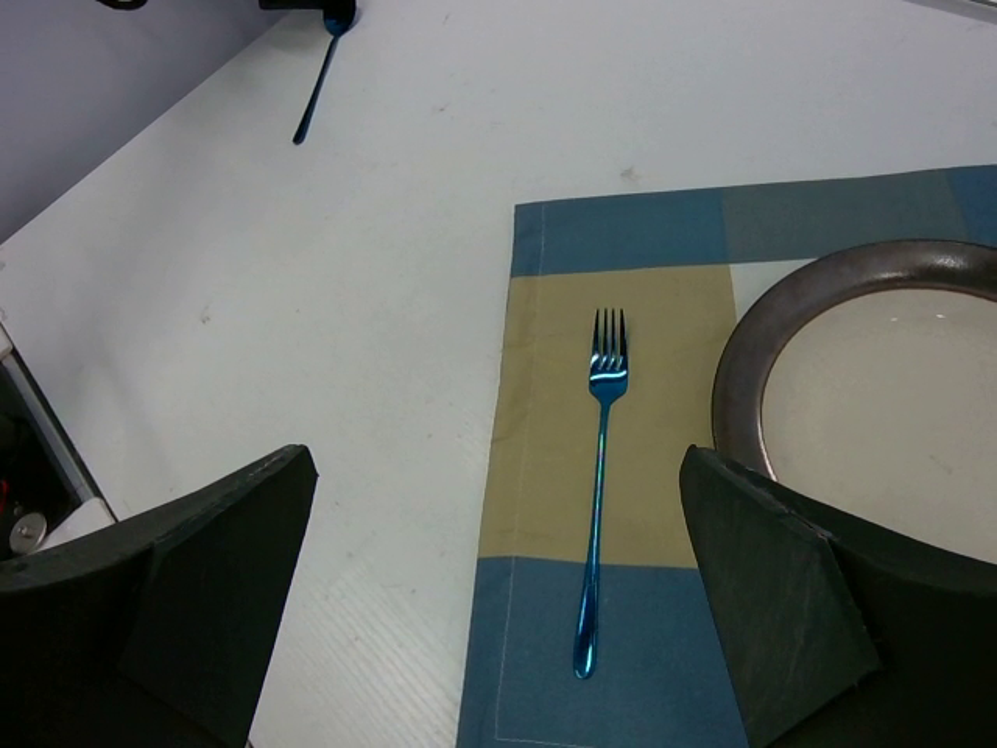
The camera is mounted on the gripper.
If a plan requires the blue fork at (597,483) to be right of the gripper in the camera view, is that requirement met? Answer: Yes.
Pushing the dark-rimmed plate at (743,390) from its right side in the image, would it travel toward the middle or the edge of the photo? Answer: The middle.
